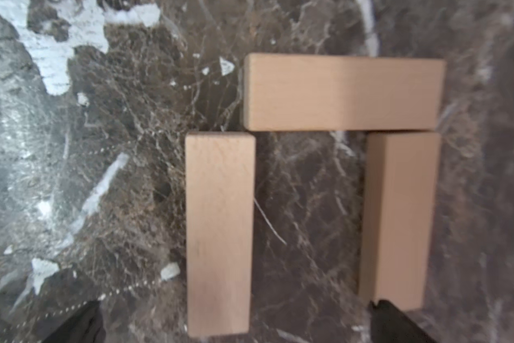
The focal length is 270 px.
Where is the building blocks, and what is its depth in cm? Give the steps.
Location: (343, 94)
Edges: (243, 92), (442, 92)
Apparent span = 442 − 243 = 199 px
Real span ≈ 9.1 cm
Depth = focal length × real span / apparent span = 270 × 9.1 / 199 = 12.3 cm
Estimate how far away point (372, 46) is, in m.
0.13
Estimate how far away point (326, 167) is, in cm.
13.9
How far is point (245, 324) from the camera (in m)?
0.13
